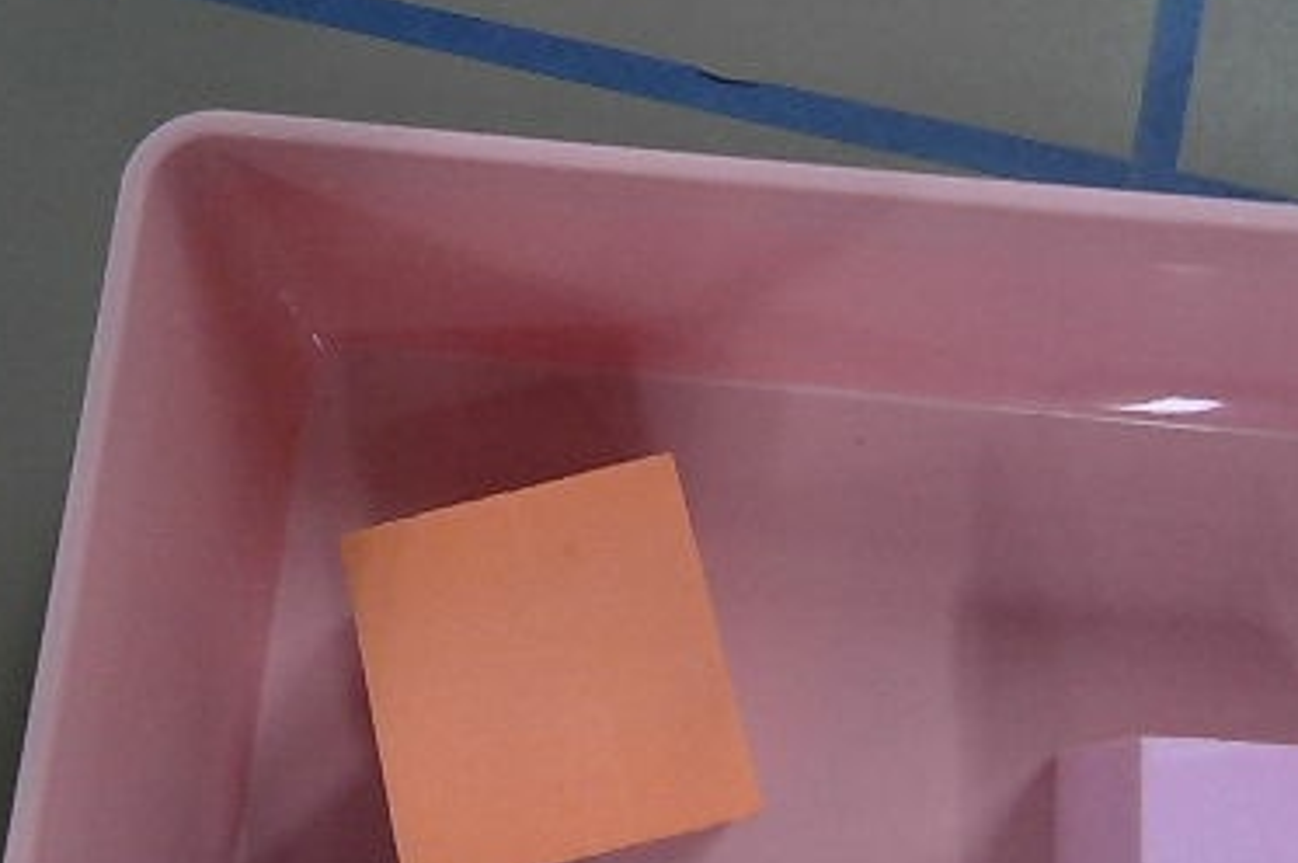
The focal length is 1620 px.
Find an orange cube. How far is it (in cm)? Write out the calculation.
Position in the image: (544, 666)
Opposite edges: (496, 494), (585, 852)
Apparent size = sqrt((585 - 496)**2 + (852 - 494)**2) = 369 px
Real size ~ 6.3 cm
Depth = focal length * real size / apparent size = 1620 * 6.3 / 369 = 27.7 cm
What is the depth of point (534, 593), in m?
0.282
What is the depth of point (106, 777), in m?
0.264
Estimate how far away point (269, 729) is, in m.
0.339
